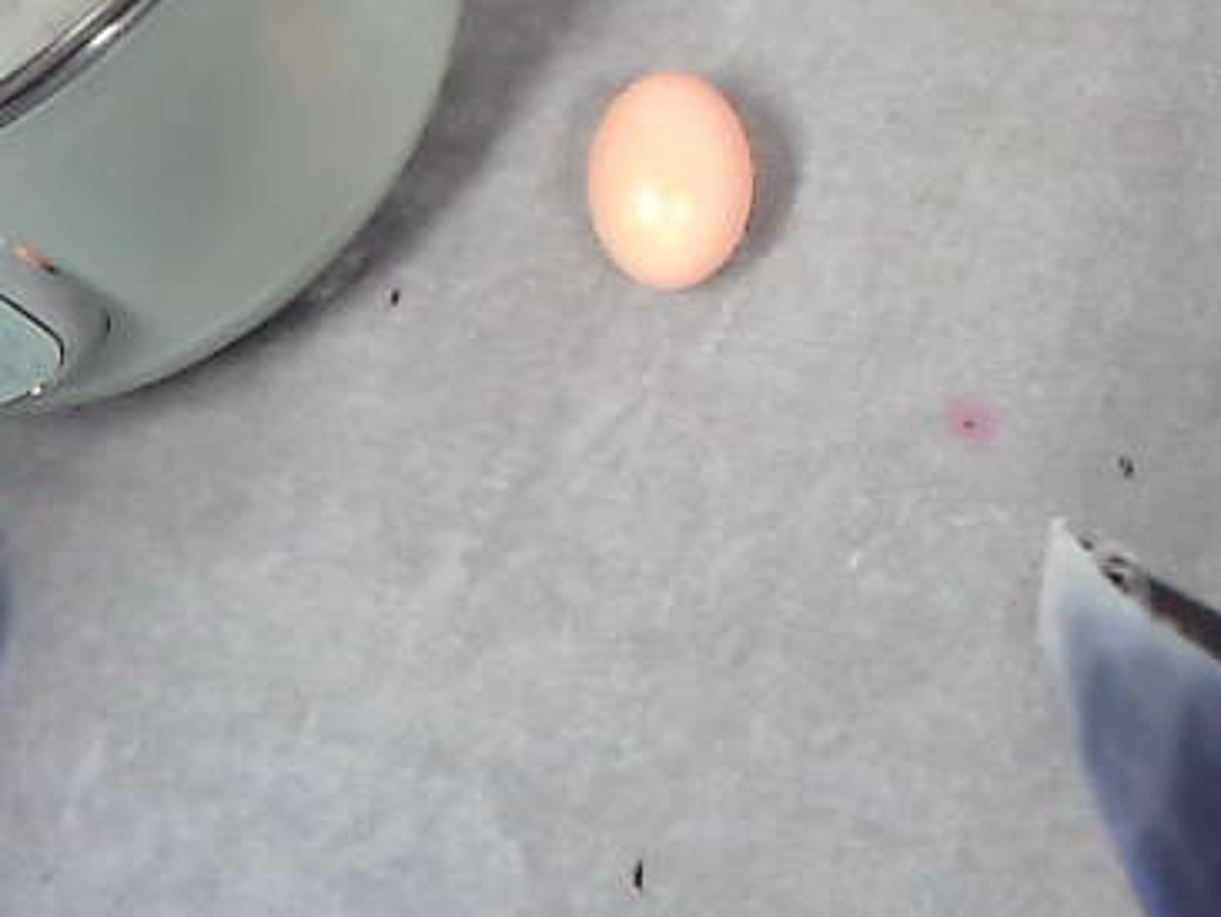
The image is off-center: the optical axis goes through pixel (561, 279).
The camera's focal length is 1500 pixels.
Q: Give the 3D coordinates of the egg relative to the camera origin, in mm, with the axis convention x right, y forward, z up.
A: (28, 373, 24)
